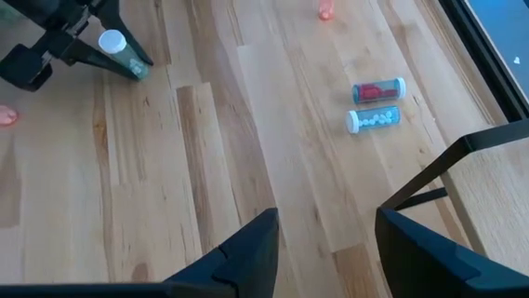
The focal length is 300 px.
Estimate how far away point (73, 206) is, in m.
0.33
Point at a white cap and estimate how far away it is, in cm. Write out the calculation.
Position in the image: (112, 40)
Opposite edges: (103, 33), (121, 50)
Size in pixels = sqrt((121 - 103)^2 + (50 - 33)^2) = 25 px
Real size: about 2.8 cm
Depth = focal length * real size / size in pixels = 300 * 2.8 / 25 = 33.6 cm
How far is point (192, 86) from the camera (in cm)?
38.8
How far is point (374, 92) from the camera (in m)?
0.38
